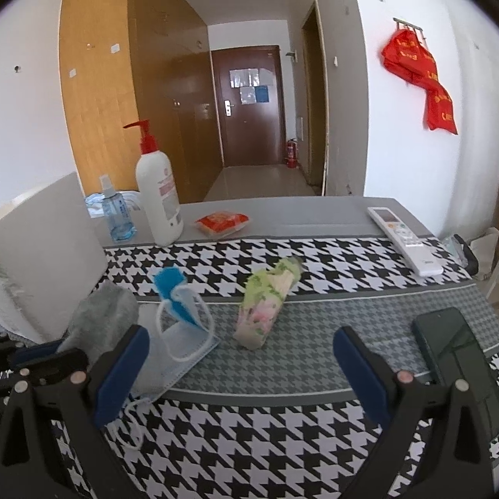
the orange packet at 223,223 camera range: 35.3 centimetres
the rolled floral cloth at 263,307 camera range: 19.4 centimetres
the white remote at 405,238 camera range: 28.6 centimetres
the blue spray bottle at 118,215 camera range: 37.2 centimetres
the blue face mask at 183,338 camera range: 21.4 centimetres
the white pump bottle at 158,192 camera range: 31.4 centimetres
